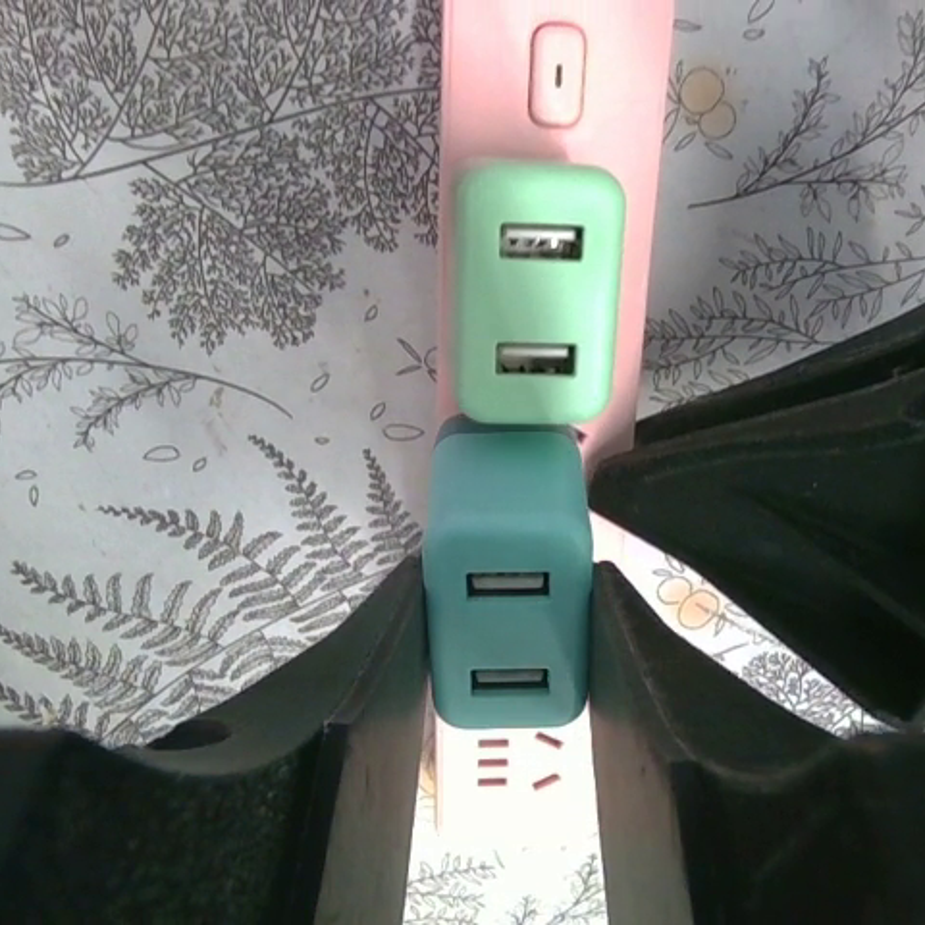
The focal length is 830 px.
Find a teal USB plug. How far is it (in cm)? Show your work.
Pixel: (540, 211)
Edge pixels: (532, 422), (540, 162)
Size in pixels = √((540 - 532)² + (422 - 162)²) = 260 px
Real size ≈ 3.9 cm
Depth = focal length · real size / size in pixels = 830 · 3.9 / 260 = 12.4 cm
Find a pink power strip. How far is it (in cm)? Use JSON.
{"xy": [552, 62], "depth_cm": 15.5}
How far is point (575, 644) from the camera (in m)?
0.130
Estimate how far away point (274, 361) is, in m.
0.199
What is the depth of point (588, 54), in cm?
15.6
